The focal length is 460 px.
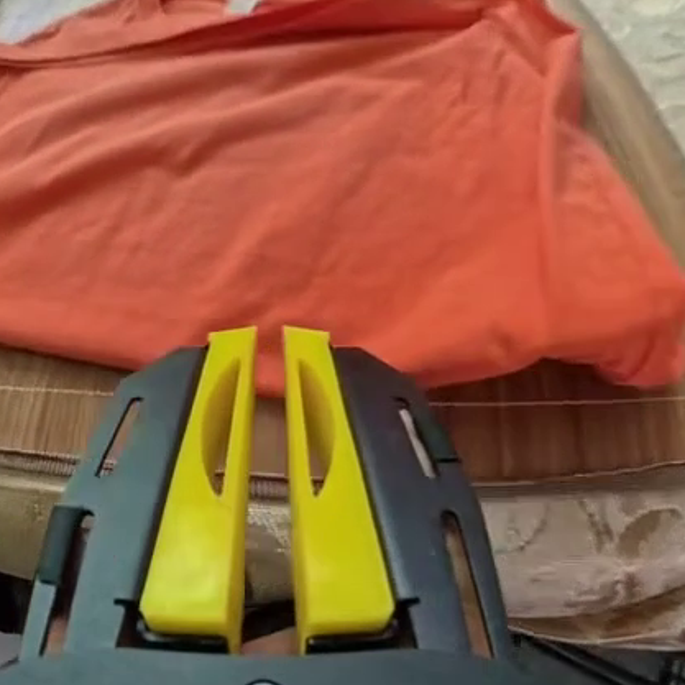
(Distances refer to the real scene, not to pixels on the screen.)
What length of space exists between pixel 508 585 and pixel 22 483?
268 mm

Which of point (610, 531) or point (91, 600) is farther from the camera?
point (610, 531)

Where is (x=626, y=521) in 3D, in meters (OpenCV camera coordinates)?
(0.155, 0.092, 0.211)

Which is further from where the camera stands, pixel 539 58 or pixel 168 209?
pixel 539 58

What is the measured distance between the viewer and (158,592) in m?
0.06

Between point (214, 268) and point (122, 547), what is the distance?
8.27 inches

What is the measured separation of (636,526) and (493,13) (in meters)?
0.41

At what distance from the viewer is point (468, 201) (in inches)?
10.58

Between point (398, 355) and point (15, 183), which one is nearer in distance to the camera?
point (398, 355)

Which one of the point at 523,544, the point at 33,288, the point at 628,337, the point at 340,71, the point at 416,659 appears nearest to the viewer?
the point at 416,659

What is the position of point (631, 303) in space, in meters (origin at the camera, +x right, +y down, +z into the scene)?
(0.119, -0.016, 0.170)

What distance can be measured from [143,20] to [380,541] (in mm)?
532

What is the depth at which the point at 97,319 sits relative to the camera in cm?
24.0

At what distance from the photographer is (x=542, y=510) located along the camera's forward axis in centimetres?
21.3

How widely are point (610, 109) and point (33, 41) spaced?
2.018ft

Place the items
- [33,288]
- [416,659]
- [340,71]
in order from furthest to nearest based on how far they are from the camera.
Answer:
[340,71] > [33,288] > [416,659]

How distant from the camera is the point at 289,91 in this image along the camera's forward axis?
1.032 feet

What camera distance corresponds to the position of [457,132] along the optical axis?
0.29 m

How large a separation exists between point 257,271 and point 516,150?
0.627ft

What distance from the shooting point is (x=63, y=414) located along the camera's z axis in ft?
0.72

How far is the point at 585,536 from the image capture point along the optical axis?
0.690ft

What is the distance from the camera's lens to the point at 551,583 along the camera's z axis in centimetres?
21.4

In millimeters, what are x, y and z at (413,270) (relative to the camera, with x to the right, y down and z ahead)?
(39, -40, 252)
